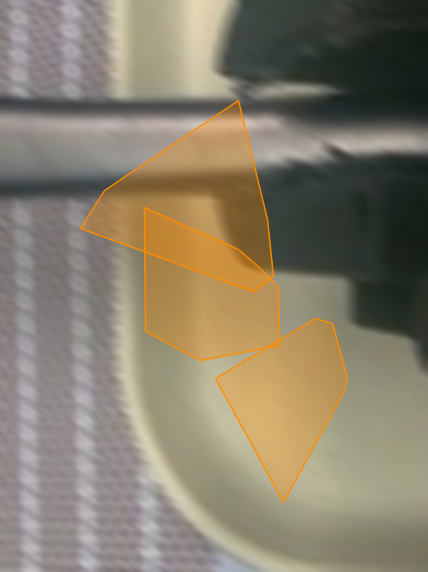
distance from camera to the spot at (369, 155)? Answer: 0.091 m
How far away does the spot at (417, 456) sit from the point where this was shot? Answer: 0.134 m
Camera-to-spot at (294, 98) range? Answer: 0.097 m
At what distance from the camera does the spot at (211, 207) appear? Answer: 0.154 m
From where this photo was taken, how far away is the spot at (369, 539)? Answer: 0.132 m
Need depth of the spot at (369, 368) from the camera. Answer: 0.138 m
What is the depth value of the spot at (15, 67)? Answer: 0.182 m
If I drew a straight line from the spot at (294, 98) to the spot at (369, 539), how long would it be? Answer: 0.066 m
